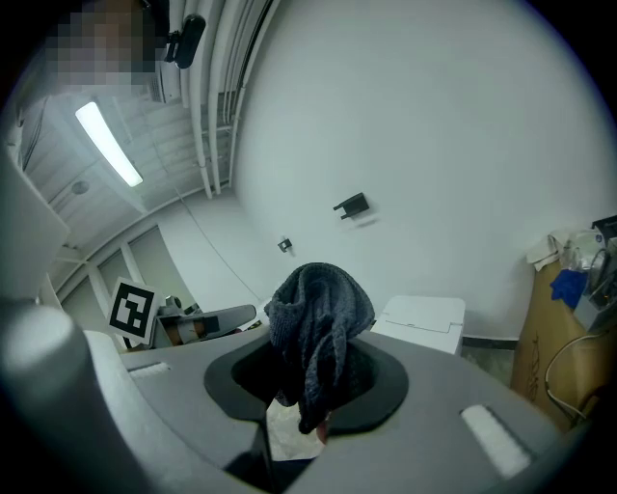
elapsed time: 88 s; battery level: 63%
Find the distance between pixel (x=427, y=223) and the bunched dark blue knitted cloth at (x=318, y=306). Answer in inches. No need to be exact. 29in
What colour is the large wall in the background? The wall is white.
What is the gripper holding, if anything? It is holding a bunched-up dark knitted cloth.
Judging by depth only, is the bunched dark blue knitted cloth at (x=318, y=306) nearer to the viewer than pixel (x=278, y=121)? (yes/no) Yes
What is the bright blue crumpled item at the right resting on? It is resting on top of a brown cardboard box.
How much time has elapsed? 88 s
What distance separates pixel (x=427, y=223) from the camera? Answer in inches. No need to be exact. 22in
